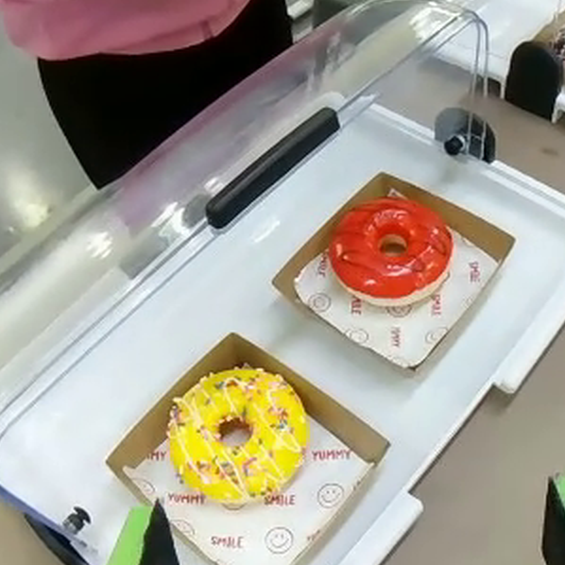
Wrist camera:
The horizontal direction the red-iced donut at column 392, row 244 must move in the image to reach the yellow donut at column 257, row 399 is left.
The vertical direction in the picture that takes the yellow donut at column 257, row 399 to the red-iced donut at column 392, row 244 is up.
